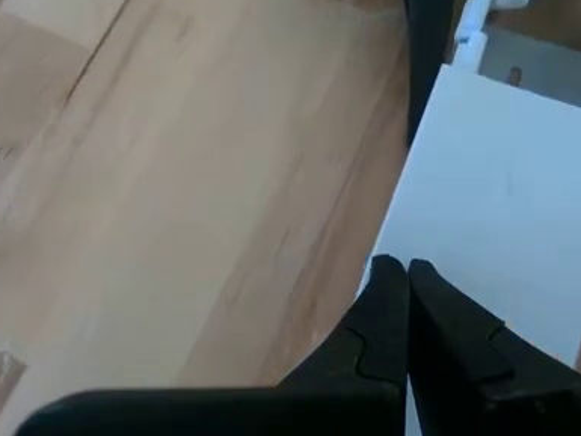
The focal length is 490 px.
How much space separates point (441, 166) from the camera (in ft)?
0.37

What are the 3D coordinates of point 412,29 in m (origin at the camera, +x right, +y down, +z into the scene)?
(0.036, -0.055, 0.137)

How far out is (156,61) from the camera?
19.0 cm

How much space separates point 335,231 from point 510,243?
69mm

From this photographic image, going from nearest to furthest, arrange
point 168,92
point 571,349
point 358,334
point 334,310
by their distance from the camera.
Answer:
1. point 358,334
2. point 571,349
3. point 334,310
4. point 168,92

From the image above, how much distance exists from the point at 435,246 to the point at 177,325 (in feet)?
0.32

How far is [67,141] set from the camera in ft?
0.62

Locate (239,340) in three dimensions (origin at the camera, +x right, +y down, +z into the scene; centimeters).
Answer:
(-1.6, 4.0, 16.4)

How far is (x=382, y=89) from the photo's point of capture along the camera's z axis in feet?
0.57

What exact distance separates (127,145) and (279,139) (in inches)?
2.18

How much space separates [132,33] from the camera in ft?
0.64

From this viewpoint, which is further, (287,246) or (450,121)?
(287,246)

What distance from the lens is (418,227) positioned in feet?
0.36

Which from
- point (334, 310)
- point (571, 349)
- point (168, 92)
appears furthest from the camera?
point (168, 92)

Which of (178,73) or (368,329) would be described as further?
(178,73)

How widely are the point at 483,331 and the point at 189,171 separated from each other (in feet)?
0.43

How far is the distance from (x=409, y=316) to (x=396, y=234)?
0.03 m

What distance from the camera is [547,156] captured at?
0.361 ft

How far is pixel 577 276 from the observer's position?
10.1cm

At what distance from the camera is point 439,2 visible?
0.13 m

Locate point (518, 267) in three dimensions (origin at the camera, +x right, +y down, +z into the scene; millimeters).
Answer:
(51, 11, 104)

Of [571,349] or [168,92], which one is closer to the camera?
[571,349]

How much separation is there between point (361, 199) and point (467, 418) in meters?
0.11
